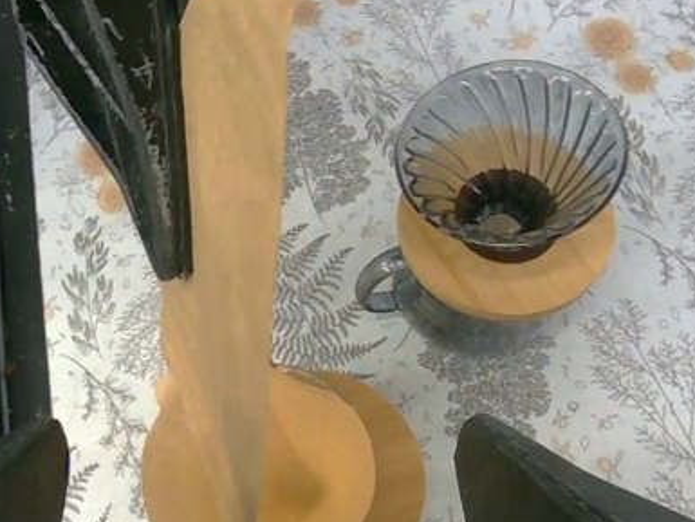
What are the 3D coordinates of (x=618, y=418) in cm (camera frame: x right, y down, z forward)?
(17.3, 10.2, 51.4)

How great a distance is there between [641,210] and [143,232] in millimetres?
467

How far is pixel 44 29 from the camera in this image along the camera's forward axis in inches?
7.57

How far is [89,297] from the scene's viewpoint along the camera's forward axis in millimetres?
545

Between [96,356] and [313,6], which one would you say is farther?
[313,6]

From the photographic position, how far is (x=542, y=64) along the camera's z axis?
422mm

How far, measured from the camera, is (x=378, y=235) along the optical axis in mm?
570

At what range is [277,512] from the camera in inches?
14.91

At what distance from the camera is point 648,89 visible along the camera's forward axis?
2.065ft

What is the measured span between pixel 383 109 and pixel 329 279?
14.9 cm

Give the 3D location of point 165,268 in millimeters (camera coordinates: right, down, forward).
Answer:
(-45, 2, 190)

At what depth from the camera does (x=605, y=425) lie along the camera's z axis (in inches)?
20.15

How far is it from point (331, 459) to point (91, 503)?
20.8 cm

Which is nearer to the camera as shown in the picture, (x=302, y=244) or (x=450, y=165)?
(x=450, y=165)

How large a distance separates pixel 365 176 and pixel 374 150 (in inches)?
0.90

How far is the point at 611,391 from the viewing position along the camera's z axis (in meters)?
0.523

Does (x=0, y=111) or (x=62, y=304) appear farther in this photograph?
(x=0, y=111)

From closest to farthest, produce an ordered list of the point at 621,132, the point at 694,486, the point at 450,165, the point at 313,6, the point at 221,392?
1. the point at 221,392
2. the point at 621,132
3. the point at 450,165
4. the point at 694,486
5. the point at 313,6

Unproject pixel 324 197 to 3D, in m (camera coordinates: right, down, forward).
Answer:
(-0.019, -0.045, 0.584)

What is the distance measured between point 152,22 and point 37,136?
1.605 feet

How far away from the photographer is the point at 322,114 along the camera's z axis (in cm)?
61.7

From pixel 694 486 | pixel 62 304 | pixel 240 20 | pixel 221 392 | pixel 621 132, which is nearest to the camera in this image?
pixel 240 20

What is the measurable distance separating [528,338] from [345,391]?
0.552ft
